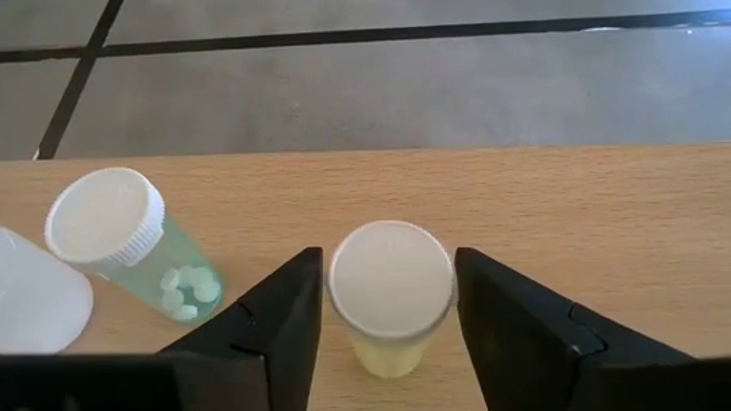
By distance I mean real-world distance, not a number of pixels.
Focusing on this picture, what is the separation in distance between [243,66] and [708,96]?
160.7cm

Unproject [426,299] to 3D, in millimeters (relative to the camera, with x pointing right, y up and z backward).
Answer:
(13, -20, -93)

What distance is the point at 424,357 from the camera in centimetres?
14.2

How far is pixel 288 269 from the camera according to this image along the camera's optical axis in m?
0.09

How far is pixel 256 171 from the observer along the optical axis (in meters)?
0.18

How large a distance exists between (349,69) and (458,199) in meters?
1.52

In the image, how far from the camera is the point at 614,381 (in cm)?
5.0

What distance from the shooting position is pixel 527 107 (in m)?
1.47

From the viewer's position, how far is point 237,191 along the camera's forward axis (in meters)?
0.18

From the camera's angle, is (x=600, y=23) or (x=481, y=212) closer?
(x=481, y=212)

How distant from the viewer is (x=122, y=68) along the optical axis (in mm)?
1663

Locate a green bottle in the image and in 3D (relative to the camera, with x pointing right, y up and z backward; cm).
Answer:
[133,242], at (-5.4, -0.9, -9.9)

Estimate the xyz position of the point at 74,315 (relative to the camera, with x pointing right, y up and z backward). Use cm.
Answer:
(-10.1, -3.8, -14.6)

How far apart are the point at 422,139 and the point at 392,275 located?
1354 mm

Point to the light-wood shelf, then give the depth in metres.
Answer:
(614, 207), 0.167 metres

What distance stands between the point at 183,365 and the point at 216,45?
189.7cm

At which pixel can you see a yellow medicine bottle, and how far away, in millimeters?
(392, 304), 93 millimeters

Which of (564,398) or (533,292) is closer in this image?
(564,398)

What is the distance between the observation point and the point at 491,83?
5.046 feet

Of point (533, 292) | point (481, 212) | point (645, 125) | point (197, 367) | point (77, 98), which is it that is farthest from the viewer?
point (77, 98)
